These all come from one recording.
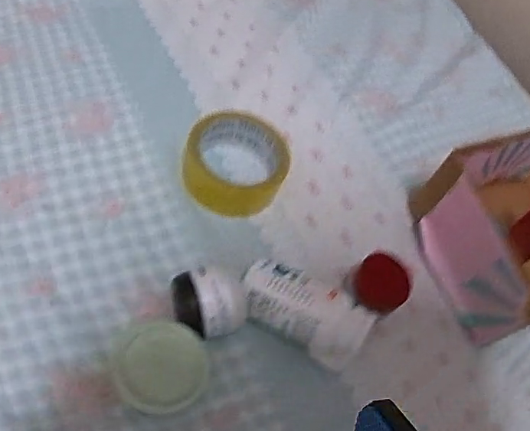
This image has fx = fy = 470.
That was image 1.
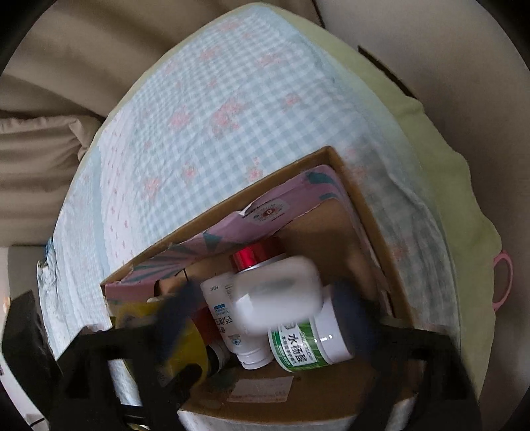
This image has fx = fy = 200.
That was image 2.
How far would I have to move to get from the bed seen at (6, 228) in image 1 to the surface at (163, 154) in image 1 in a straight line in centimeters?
17.0 cm.

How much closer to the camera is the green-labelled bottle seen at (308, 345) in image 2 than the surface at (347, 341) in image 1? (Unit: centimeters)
23.7 cm.

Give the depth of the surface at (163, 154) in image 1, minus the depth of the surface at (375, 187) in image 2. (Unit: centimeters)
27.7 cm.

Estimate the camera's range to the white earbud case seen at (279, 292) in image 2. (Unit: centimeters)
11.4 cm.

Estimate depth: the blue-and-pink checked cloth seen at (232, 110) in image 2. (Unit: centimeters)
26.0 cm.

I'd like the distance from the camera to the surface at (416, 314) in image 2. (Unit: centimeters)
15.6 cm.

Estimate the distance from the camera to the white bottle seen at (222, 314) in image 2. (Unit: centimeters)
19.3 cm.

